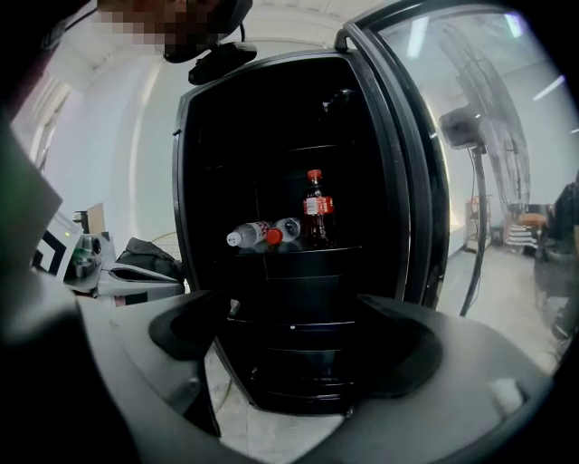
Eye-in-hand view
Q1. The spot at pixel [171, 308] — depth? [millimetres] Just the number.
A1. 54

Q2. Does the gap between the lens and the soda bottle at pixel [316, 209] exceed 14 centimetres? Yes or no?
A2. yes

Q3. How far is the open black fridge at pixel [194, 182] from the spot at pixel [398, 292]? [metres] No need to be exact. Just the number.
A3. 0.42

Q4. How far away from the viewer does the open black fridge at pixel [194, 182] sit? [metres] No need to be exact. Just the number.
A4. 0.24

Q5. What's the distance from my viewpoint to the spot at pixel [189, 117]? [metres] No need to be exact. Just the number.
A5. 0.20

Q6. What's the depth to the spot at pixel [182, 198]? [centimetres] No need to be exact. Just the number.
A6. 21

